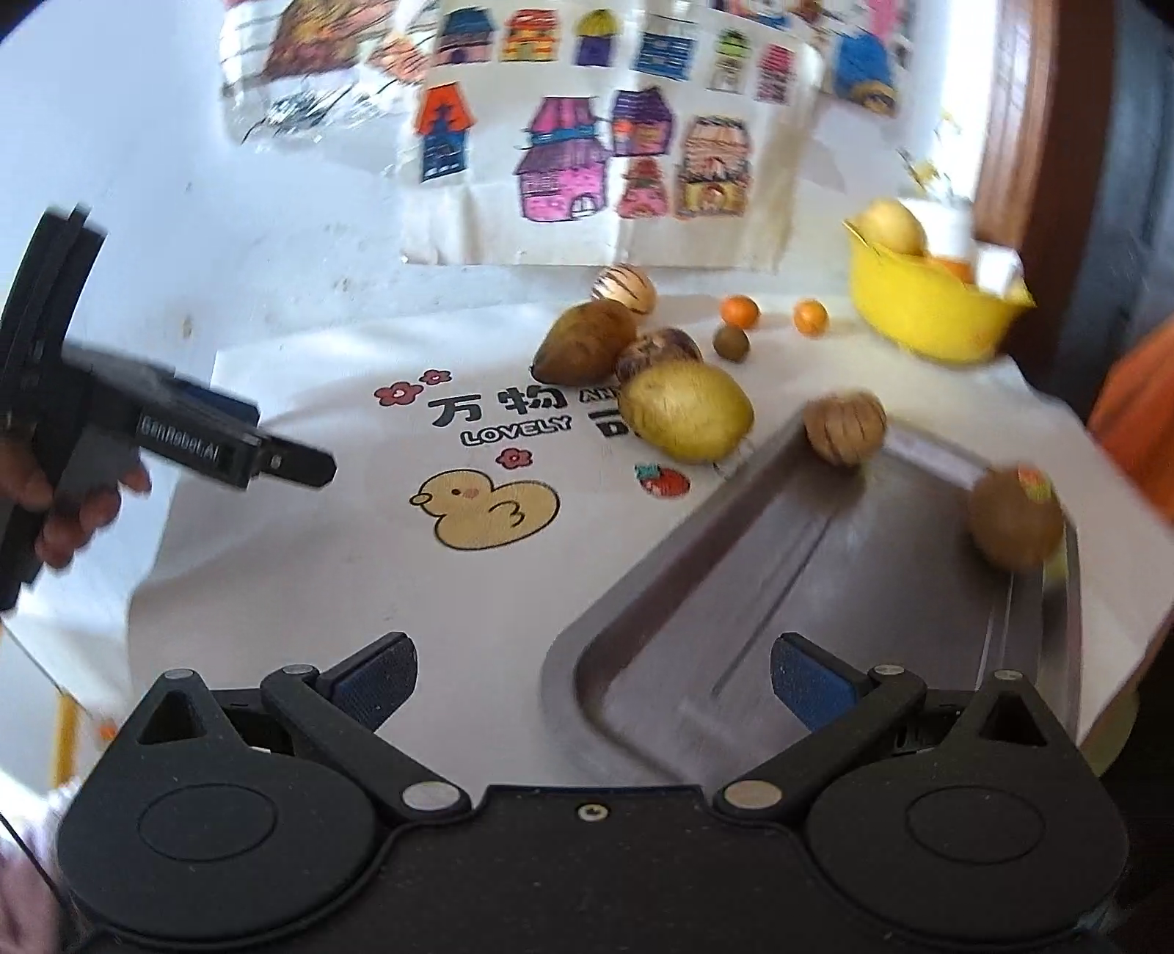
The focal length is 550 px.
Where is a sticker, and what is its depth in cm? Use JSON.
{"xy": [478, 514], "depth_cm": 26.0}
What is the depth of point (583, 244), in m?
0.435
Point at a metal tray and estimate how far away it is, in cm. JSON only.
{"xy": [866, 561], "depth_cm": 24.6}
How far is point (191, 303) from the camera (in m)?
0.348
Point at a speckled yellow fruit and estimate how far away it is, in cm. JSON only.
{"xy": [687, 409], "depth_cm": 27.1}
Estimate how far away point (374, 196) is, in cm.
35.9
